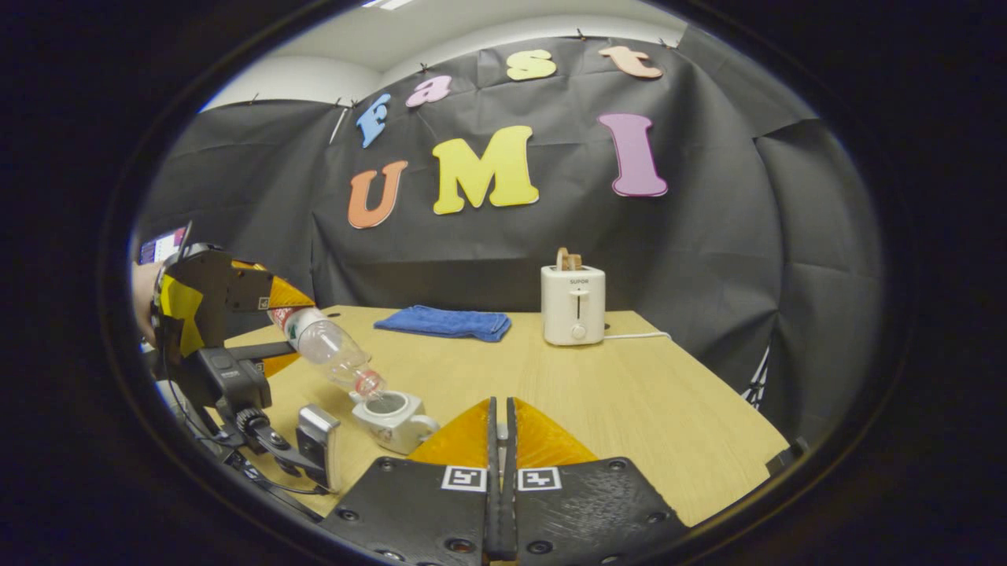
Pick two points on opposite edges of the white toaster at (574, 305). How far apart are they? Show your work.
Real size ≈ 12.7 cm
Edges: (541, 305), (604, 305)
Apparent size = 604 − 541 = 63 px
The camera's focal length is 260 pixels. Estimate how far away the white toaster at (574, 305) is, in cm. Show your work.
Distance = focal length × real size ÷ apparent size = 260 × 12.7 ÷ 63 = 52.4 cm
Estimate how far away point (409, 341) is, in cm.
56.7
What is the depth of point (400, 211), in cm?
89.0
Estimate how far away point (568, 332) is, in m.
0.497
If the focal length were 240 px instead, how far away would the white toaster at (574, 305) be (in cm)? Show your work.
Distance = focal length × real size ÷ apparent size = 240 × 12.7 ÷ 63 = 48.4 cm
